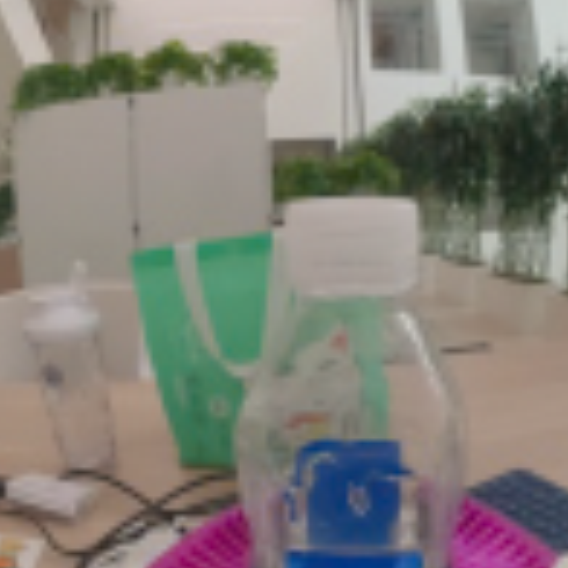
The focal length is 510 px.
Operator: Is the green cup-like container at pixel [211, 333] in front of the point at [246, 20], as seen from the camera? Yes or no?
Robot: yes
Operator: Give me the depth of the point at [252, 101].
Robot: 2.79 m
Operator: What's the camera depth reading for the point at [252, 228]?
Robot: 2.90 m
Operator: Given the point at [402, 124] and the point at [66, 147], return the one farther from the camera.
Robot: the point at [402, 124]
Operator: Is distance camera to the point at [460, 107] smaller than 5.3 m? Yes or no?
Robot: yes
Operator: So how far away from us is the point at [478, 194] in this picture?
Robot: 3.79 m
